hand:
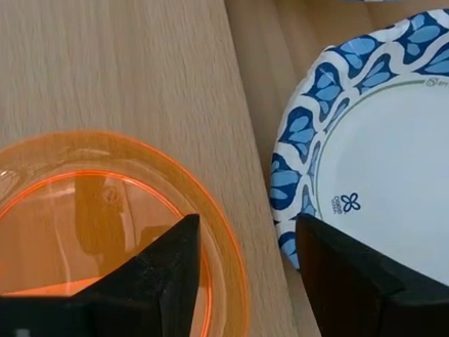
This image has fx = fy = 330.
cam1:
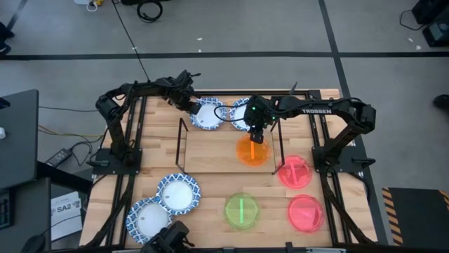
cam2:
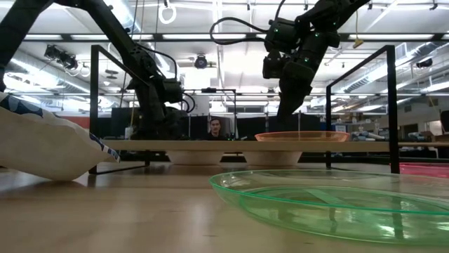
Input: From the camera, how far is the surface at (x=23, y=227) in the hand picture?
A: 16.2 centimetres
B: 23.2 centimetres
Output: A
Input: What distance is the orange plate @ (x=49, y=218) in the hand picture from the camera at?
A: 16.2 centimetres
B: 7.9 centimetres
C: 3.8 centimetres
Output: A
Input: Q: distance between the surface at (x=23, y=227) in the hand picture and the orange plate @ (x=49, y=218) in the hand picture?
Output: 1.4 centimetres
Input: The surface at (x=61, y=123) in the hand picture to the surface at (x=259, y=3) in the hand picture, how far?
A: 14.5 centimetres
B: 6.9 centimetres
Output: A
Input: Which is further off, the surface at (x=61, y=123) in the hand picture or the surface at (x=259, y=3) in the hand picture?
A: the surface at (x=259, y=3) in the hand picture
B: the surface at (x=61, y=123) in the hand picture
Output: A
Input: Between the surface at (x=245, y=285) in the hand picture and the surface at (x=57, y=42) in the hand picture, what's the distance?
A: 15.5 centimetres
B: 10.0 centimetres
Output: A
